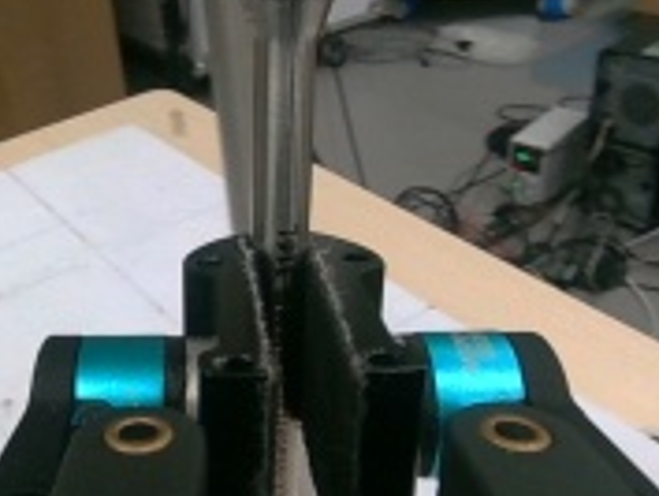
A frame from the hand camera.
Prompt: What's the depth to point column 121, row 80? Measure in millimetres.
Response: around 2194 mm

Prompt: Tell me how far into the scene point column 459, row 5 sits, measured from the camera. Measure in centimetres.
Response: around 311.9 cm

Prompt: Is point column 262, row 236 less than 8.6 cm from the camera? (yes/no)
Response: no

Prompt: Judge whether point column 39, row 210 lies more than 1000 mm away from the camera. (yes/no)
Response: no

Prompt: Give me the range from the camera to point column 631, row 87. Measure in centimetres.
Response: around 167.9 cm

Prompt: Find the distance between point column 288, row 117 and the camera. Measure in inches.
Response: around 4.0 in

